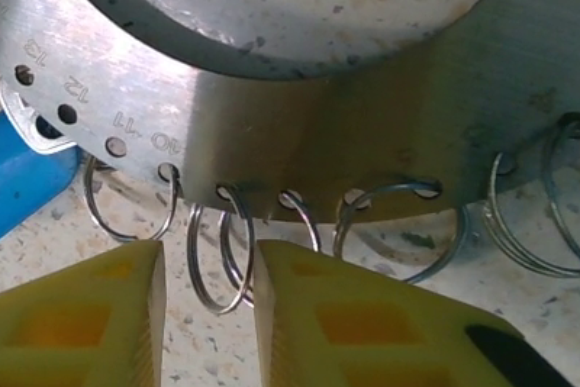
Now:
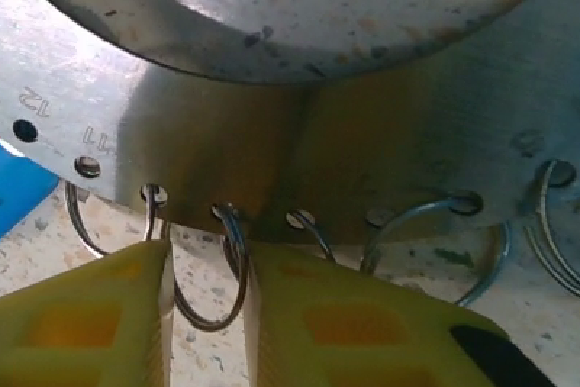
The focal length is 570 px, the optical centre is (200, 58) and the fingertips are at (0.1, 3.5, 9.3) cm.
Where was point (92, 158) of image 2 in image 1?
[119, 139]
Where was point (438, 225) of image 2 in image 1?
[404, 208]
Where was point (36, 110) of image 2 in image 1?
[77, 96]
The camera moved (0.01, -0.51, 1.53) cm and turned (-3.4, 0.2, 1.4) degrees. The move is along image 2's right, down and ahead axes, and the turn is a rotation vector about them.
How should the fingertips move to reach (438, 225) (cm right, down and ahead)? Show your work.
Same point in image 1: (404, 208)
Lens distortion: small
Corrected for the turn = (404, 208) rotated by (3.4, -0.2, -1.4) degrees = (402, 167)
Shift in y = 167 - 225 = -58 px
Pixels from centre = 167 - 58 = 109 px
Depth = (focal length * move down - pixels from centre * move ahead) / shift = (570 * (-0.51) - 109 * 1.53) / (-58) = (-290.7 - 166.77) / (-58) = -457.47 / (-58) = 7.9 cm
Right of the camera = (x - centre x) * depth / focal length = (438 - 200) * 7.9 / 570 = 3.3 cm
Down from the camera = (y - centre y) * depth / focal length = (225 - 58) * 7.9 / 570 = 2.3 cm
Offset = (right, down, depth) - fingertips = (3.3, 2.3, 7.9) - (0.1, 3.5, 9.3) = (3.2, -1.2, -1.4) cm
Between the fingers? maybe
